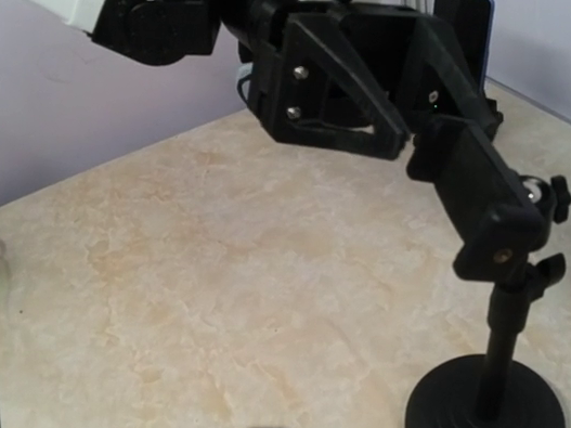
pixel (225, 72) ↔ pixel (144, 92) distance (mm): 126
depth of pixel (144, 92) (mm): 771
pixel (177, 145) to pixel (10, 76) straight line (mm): 245
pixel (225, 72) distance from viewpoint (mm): 811
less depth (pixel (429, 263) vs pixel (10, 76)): pixel (429, 263)
